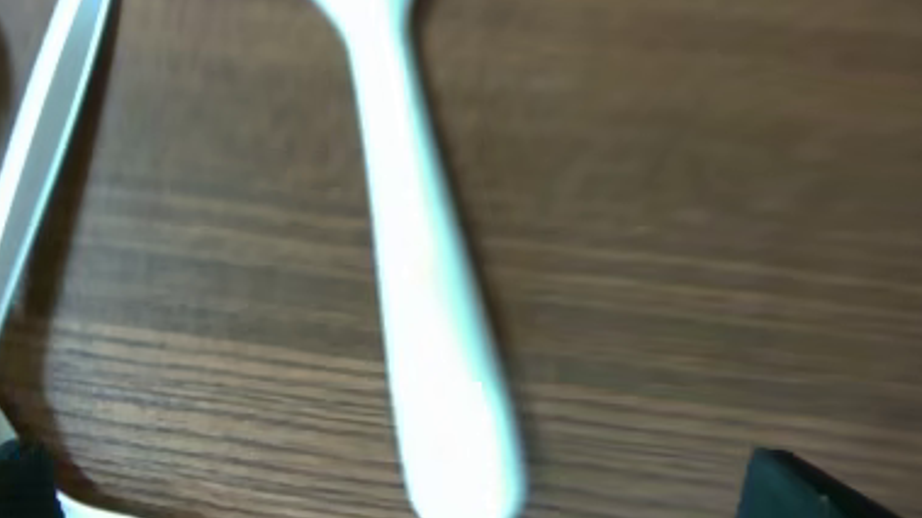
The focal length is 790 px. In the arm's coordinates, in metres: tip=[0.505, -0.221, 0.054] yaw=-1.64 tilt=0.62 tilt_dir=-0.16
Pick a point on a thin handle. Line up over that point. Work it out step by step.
Thin handle: pixel (456, 424)
Spot straight below the gripper: (376, 426)
Offset right in the image ≈ 0.015 m
Offset up in the image ≈ 0.000 m
Image right, in the arm's axes = (cos(yaw), sin(yaw)) = (cos(-1.64), sin(-1.64)) = (-0.069, -0.998)
Image up, in the arm's axes = (-sin(yaw), cos(yaw)) = (0.998, -0.069)
Move = offset right × image right + offset up × image up = 0.015 × (-0.069, -0.998) + 0.000 × (0.998, -0.069) = (-0.001, -0.015) m
Goal = tip + move = (0.505, -0.221) + (-0.001, -0.015) = (0.504, -0.236) m
Length of the move = √((-0.001)² + (-0.015)²) = 0.015 m
Lined up already (within 0.02 m)? 0.015 < 0.02, so yes
